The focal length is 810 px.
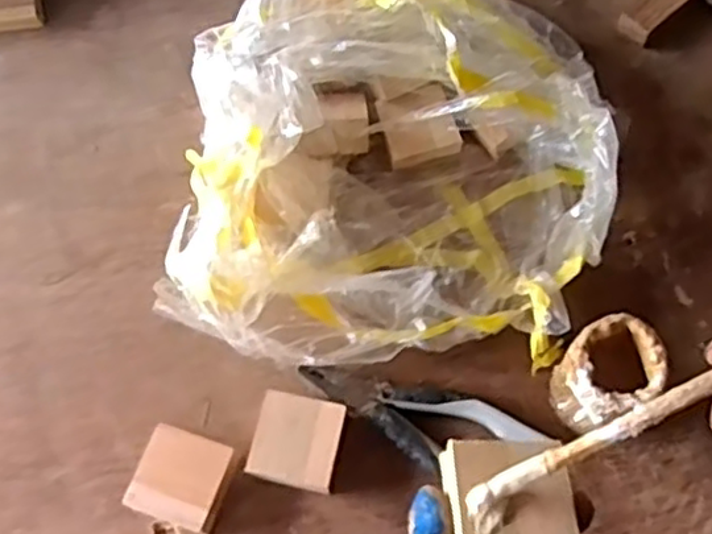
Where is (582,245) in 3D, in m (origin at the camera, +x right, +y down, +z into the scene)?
(0.174, -0.016, 0.617)

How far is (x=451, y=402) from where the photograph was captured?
1.987 feet

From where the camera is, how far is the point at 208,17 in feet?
2.480

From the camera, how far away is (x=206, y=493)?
574 mm

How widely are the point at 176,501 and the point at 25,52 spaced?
1.445 ft

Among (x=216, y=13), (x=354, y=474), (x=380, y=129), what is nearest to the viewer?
(x=354, y=474)

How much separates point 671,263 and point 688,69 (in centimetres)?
19.9

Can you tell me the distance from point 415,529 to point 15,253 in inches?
16.84

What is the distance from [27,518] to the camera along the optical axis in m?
0.595

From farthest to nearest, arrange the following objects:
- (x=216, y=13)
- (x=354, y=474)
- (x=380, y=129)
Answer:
1. (x=216, y=13)
2. (x=380, y=129)
3. (x=354, y=474)

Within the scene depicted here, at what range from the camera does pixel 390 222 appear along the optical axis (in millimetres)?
666

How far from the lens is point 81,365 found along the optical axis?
63.9 cm

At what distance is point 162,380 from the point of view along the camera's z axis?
63.9 centimetres

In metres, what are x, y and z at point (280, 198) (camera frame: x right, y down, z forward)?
(-0.059, -0.054, 0.629)

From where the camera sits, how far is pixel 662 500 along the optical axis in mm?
599

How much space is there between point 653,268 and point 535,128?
154 mm

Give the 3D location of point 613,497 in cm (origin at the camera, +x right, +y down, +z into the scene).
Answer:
(18.8, 16.8, 59.3)

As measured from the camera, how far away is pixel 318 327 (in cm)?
61.1

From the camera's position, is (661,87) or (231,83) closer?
(231,83)

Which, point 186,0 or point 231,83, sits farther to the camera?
point 186,0

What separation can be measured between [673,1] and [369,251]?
14.51 inches

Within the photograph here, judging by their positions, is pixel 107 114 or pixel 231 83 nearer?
pixel 231 83

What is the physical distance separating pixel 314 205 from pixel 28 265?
24.1 centimetres
